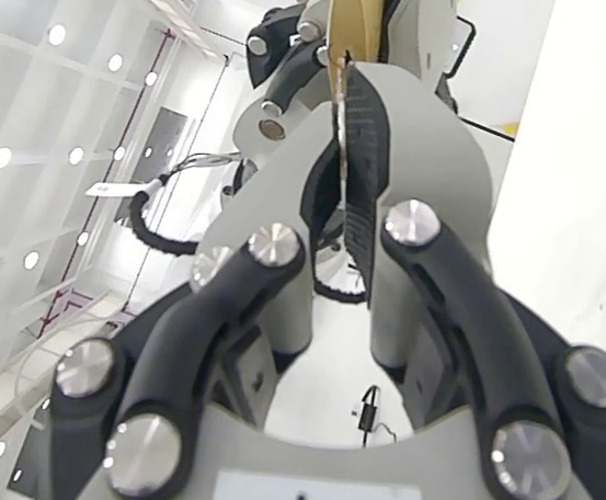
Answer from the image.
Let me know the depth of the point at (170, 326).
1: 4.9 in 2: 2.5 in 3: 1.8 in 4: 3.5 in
4

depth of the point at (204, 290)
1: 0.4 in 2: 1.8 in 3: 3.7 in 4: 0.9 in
3

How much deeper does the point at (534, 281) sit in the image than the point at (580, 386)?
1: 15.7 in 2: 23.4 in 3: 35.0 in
1

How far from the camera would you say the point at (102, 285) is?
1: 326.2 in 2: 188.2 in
1

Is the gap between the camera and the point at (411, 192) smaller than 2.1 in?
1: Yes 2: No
2

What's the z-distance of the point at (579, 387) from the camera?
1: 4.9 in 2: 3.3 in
2

